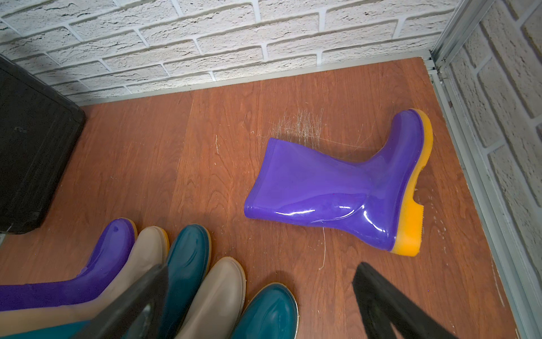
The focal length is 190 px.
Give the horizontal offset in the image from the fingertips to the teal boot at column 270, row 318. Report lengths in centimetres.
1.2 right
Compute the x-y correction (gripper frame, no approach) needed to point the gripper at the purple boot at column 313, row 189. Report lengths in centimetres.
8.8 right / 9.3 down
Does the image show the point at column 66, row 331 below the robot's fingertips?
yes
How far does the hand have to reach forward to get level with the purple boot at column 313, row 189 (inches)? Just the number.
8.5
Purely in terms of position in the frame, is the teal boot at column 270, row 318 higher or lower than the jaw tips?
lower
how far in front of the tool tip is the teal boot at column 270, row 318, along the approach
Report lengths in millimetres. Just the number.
100
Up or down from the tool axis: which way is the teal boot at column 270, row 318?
down
